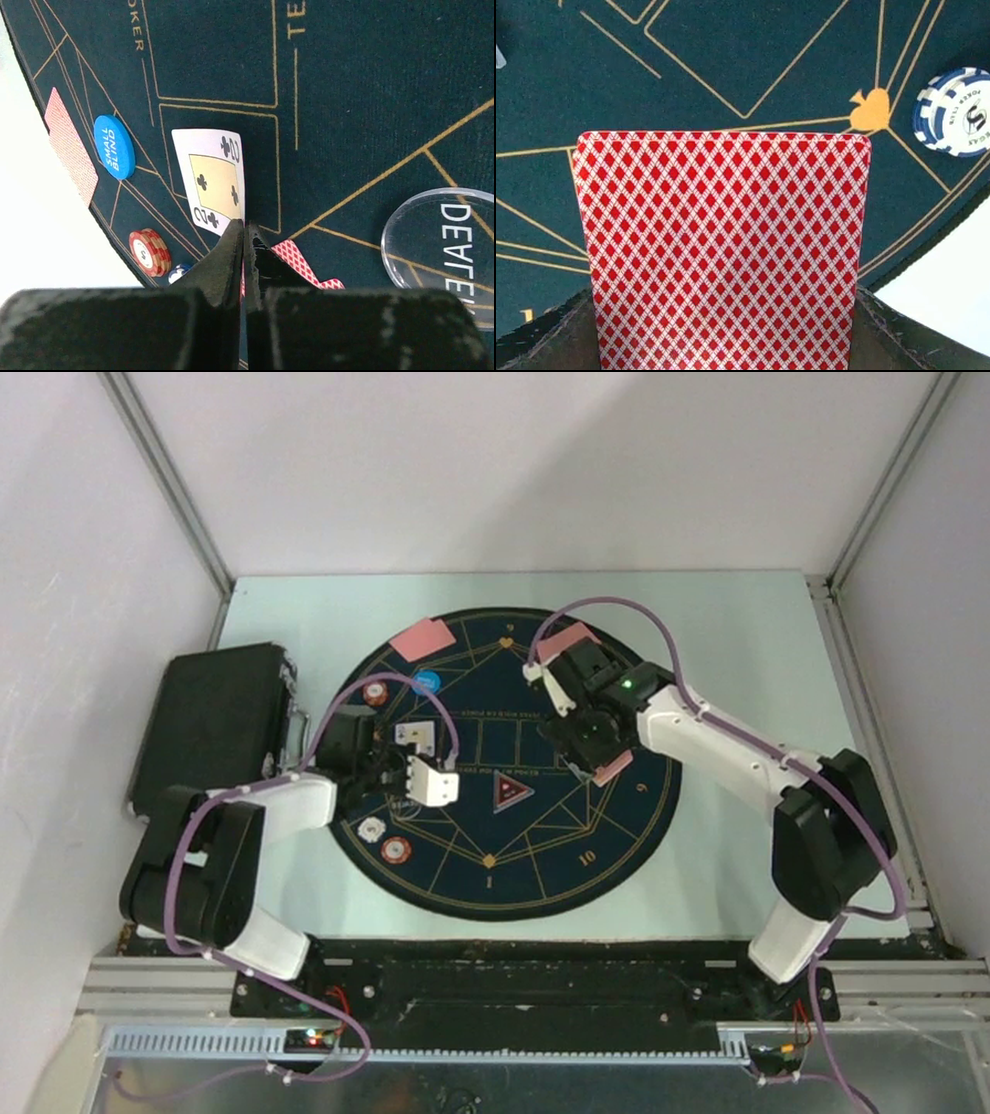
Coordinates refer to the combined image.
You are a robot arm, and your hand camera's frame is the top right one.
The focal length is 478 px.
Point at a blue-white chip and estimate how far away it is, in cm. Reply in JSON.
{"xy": [964, 110], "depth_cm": 22.6}
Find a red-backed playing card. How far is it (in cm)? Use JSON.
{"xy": [722, 234], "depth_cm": 10.7}
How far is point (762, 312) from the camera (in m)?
0.11
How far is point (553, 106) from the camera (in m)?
0.21
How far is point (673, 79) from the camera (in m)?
0.21
